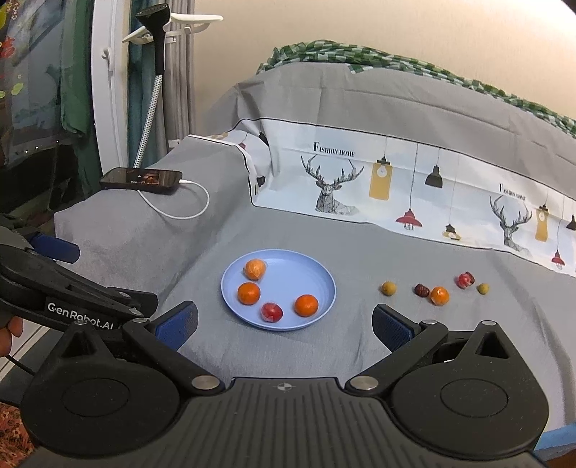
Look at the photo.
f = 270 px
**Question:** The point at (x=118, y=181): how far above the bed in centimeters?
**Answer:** 18 cm

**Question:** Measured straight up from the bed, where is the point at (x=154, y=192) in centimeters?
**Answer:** 16 cm

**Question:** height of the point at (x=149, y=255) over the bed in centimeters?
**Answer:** 10 cm

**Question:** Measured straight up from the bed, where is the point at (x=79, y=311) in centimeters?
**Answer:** 26 cm

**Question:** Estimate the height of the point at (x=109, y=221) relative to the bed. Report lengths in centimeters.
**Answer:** 16 cm

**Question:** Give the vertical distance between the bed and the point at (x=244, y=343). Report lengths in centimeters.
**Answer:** 0 cm

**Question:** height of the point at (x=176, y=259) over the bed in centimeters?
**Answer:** 6 cm

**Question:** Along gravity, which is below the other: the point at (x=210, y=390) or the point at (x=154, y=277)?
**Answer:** The point at (x=154, y=277)

